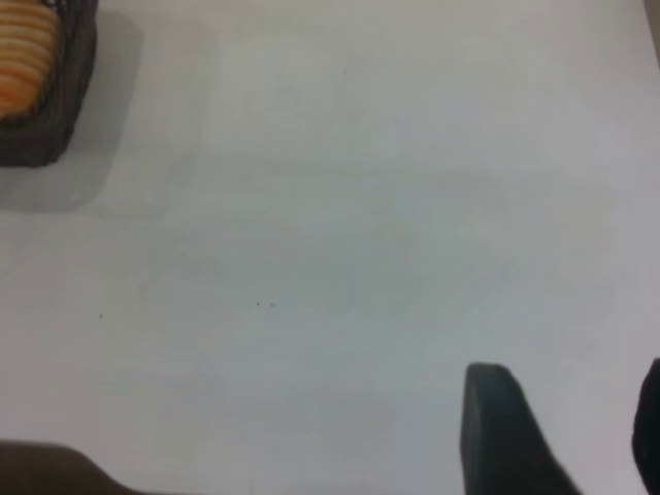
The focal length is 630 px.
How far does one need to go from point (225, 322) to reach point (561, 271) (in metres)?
0.25

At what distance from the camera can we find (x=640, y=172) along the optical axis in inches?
20.27

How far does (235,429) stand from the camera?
409mm

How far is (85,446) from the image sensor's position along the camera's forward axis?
40.0 centimetres

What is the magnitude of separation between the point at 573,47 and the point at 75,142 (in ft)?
1.44

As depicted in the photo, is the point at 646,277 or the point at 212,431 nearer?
the point at 212,431

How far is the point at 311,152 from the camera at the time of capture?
50.7cm

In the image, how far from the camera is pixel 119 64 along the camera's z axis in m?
0.53

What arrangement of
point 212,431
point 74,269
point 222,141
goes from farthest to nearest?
point 222,141 → point 74,269 → point 212,431

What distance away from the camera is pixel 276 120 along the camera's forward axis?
51.8 centimetres

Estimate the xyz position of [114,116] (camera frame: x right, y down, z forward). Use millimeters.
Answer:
(-169, -111, 511)

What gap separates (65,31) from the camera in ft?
1.50

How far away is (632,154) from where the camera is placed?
1.714ft

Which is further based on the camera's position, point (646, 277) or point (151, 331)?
point (646, 277)

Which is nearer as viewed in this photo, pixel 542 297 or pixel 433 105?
pixel 542 297

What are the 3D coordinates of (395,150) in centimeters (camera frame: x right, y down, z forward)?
(5.8, -8.4, 51.2)

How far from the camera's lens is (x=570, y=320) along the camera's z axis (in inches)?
17.92

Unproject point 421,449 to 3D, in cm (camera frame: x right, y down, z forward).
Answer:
(6.3, 12.8, 41.0)

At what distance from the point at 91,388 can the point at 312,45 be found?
338 mm

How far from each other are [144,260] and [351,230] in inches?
6.05

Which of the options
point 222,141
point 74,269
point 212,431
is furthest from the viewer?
point 222,141

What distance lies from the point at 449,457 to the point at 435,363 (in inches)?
2.44

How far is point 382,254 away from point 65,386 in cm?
23.6
